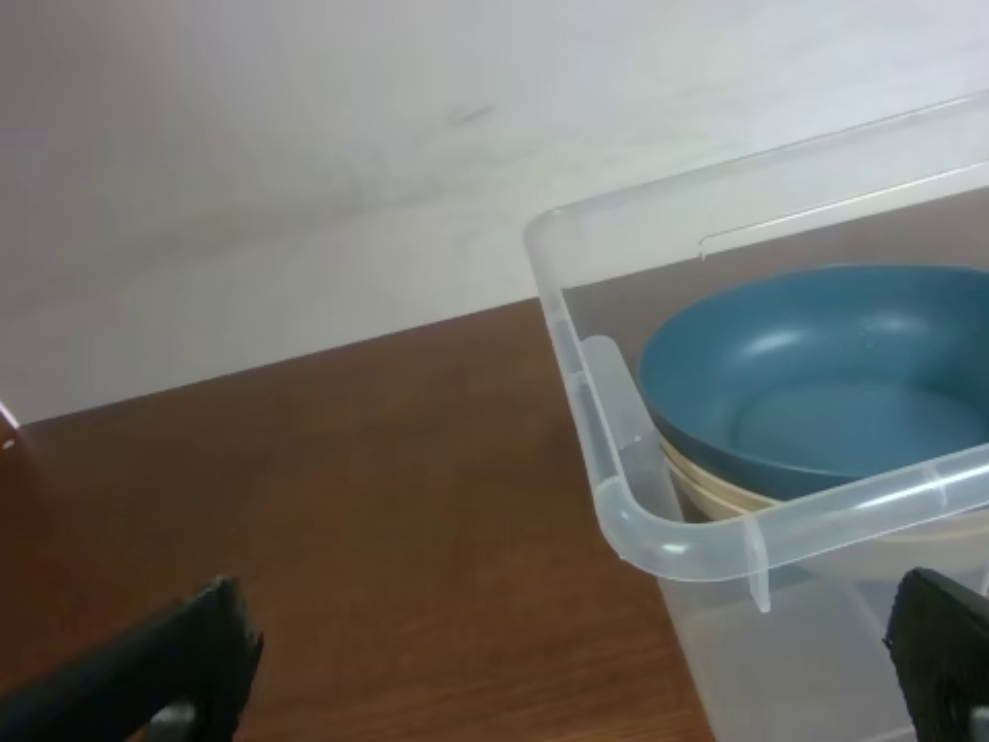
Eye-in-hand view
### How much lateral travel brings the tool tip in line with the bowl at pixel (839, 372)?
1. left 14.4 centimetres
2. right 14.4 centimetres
2.

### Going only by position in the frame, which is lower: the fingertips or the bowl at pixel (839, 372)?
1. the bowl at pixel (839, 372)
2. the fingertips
2.

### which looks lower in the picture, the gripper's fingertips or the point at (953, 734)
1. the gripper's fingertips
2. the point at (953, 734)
2.

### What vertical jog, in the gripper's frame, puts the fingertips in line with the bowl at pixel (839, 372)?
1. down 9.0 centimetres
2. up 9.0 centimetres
1.

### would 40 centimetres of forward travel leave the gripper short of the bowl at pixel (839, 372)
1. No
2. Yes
1.

